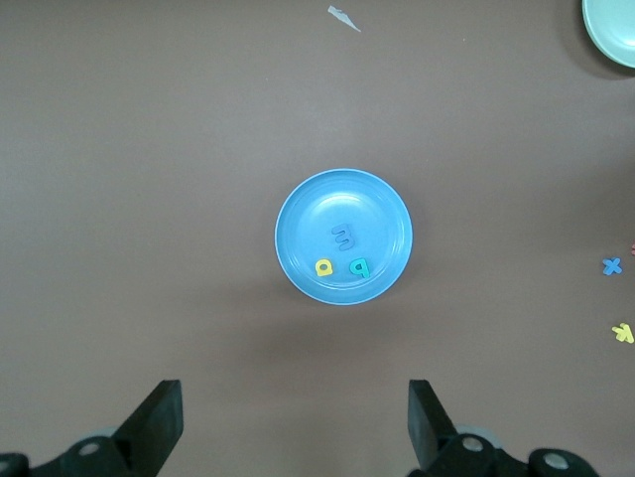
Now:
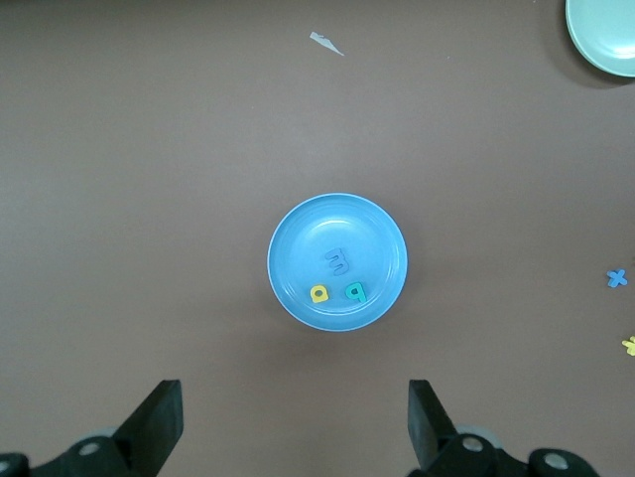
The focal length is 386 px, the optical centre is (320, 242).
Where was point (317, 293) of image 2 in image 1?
[322, 267]
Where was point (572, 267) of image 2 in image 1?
[571, 254]
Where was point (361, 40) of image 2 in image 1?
[378, 17]
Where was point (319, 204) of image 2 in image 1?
[329, 179]
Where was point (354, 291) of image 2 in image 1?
[358, 267]
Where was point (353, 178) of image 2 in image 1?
[363, 155]
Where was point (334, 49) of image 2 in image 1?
[351, 24]
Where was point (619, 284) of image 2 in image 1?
[614, 272]
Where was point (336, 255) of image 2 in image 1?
[343, 231]
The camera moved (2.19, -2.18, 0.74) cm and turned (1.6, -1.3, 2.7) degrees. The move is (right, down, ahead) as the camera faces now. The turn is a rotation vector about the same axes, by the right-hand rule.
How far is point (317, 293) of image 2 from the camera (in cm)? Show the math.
Same point in image 1: (322, 267)
Lens distortion: small
Corrected for the turn = (322, 267) rotated by (-1.6, 1.3, -2.7) degrees = (332, 278)
Parallax in x = 332 - 317 = 15 px
Pixels from centre = 332 - 320 = 12 px
Depth = (focal length · move right - pixels from centre · move ahead) / parallax = (386 · 2.19 - 12 · 0.74) / 15 = (845.34 - 8.88) / 15 = 836.46 / 15 = 55.8 cm
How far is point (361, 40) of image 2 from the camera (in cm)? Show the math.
Same point in image 1: (378, 17)
Lens distortion: small
Corrected for the turn = (378, 17) rotated by (-1.6, 1.3, -2.7) degrees = (376, 28)
Parallax in x = 376 - 361 = 15 px
Pixels from centre = 376 - 320 = 56 px
Depth = (focal length · move right - pixels from centre · move ahead) / parallax = (386 · 2.19 - 56 · 0.74) / 15 = (845.34 - 41.44) / 15 = 803.9 / 15 = 53.6 cm
